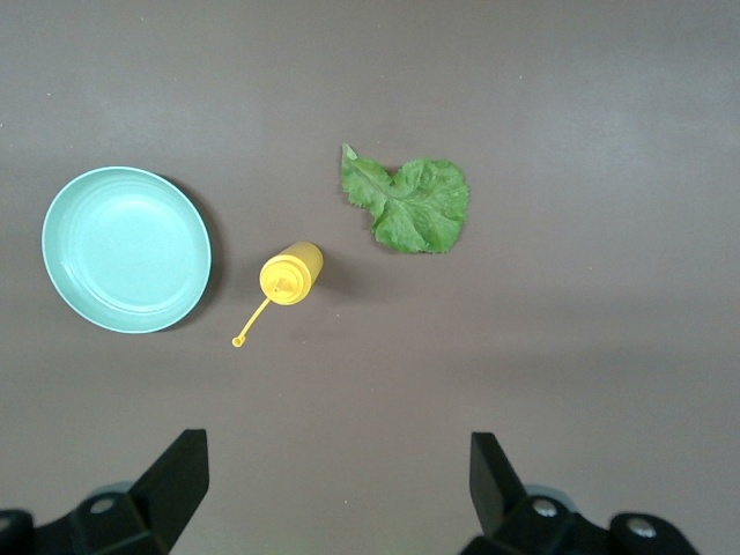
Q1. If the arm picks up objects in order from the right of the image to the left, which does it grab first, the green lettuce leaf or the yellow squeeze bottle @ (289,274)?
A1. the green lettuce leaf

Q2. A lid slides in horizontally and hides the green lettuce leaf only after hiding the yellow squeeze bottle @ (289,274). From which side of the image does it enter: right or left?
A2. left

